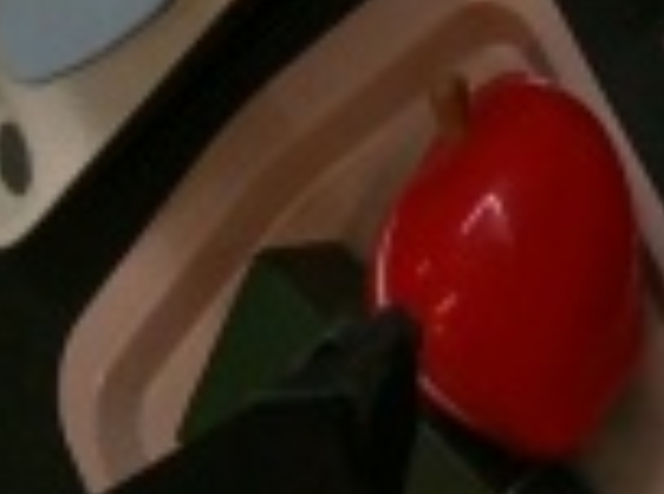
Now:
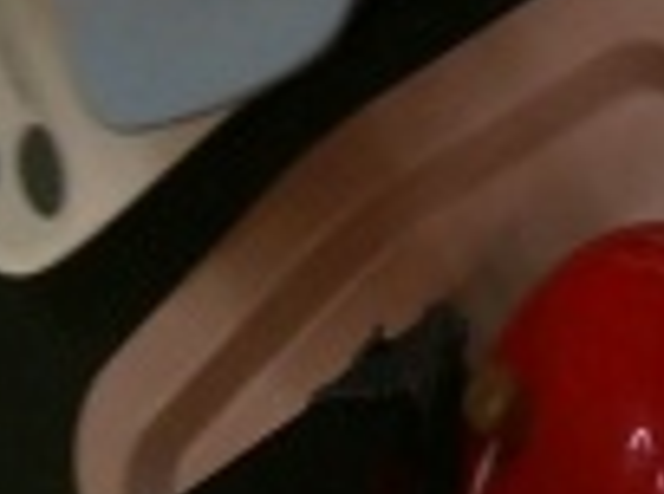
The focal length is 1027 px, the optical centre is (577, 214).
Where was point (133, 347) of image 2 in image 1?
[97, 303]
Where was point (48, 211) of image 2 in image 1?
[20, 191]
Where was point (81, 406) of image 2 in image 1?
[61, 360]
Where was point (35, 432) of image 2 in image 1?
[26, 386]
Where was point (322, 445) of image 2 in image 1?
on the gripper
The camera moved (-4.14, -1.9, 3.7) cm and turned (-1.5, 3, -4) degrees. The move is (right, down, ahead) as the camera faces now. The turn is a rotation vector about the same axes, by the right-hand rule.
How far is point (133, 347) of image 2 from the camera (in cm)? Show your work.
Match in image 1: (97, 303)
Lens distortion: small, but non-square pixels can throw off triangulation
Estimated depth ≈ 20.8 cm
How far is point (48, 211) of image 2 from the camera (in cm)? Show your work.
Match in image 1: (20, 191)
Lens distortion: small
Without the rotation = (20, 191) rotated by (1.5, -3, 4) degrees = (-48, 121)
Parallax in x = -48 - 48 = -96 px
Pixels from centre = -48 - 577 = -625 px
Depth = (focal length × move right - pixels from centre × move ahead) / parallax = (1027 × (-4.14) - (-625) × 3.7) / (-96) = (-4251.78 - (-2312.5)) / (-96) = -1939.28 / (-96) = 20.2 cm
